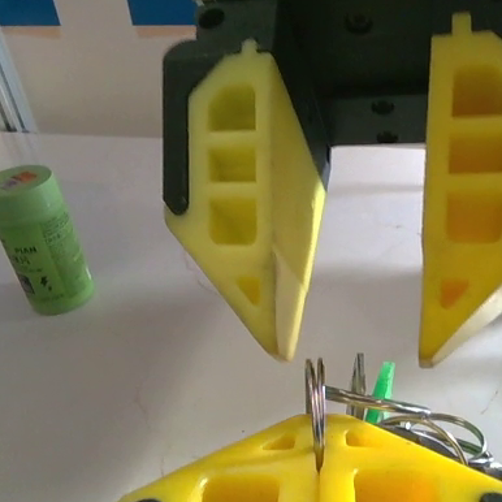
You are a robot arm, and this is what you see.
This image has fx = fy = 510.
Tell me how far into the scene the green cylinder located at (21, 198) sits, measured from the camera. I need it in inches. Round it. Roughly 14in.
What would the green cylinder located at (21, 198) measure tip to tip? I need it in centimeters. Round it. 11cm or so.
